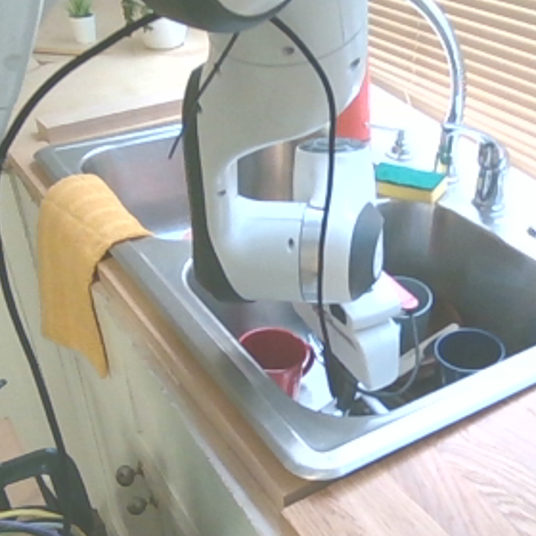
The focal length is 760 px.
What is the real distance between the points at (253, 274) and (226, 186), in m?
0.10
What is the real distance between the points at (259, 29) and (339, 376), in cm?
47.9
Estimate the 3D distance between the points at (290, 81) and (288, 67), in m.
0.01
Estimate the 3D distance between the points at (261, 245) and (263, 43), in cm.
21.8
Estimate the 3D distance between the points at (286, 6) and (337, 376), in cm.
48.5
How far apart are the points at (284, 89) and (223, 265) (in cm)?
21.2
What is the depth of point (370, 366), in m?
0.80
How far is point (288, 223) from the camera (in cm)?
69.1
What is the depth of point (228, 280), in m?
0.73
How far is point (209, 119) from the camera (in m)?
0.58
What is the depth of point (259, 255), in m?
0.70
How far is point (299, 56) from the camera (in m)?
0.54
